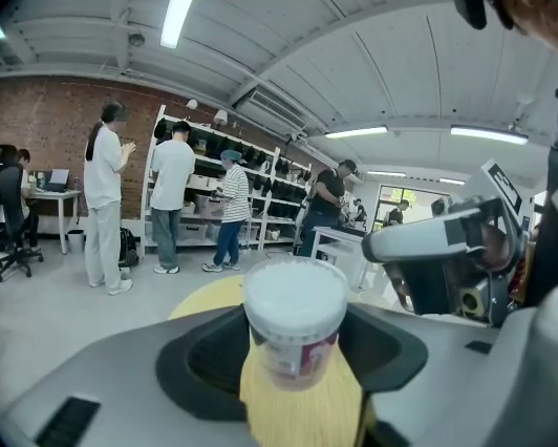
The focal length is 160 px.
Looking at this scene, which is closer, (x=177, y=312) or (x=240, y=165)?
(x=177, y=312)

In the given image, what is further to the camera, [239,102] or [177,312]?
[239,102]

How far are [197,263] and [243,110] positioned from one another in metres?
2.770

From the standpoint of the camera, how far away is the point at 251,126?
3030 mm

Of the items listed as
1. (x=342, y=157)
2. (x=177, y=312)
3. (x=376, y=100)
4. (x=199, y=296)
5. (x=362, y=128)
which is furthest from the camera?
(x=342, y=157)

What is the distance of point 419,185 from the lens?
4314 millimetres

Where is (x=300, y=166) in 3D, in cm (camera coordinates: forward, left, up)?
(327.3, -45.1, 123.2)

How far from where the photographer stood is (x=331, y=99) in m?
2.194

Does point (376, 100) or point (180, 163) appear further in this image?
point (376, 100)

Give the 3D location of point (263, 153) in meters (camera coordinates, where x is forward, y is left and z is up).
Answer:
(2.673, 0.277, 1.231)

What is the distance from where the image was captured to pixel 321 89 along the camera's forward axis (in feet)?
6.668

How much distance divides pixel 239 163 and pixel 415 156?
4.197 meters

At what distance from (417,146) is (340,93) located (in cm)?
220.4

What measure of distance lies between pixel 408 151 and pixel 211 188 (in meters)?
4.371

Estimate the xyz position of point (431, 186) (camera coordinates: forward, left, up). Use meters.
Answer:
(4.008, -5.196, 1.323)

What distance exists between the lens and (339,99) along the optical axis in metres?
2.139

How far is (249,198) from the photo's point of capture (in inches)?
111.65

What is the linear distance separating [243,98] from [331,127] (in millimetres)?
1909

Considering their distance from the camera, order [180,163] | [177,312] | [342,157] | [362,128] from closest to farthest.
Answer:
1. [177,312]
2. [180,163]
3. [362,128]
4. [342,157]

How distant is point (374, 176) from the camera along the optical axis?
5.224 m

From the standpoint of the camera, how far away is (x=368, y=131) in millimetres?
2266

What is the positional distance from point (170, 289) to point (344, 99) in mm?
3538

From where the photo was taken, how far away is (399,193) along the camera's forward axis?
4818mm
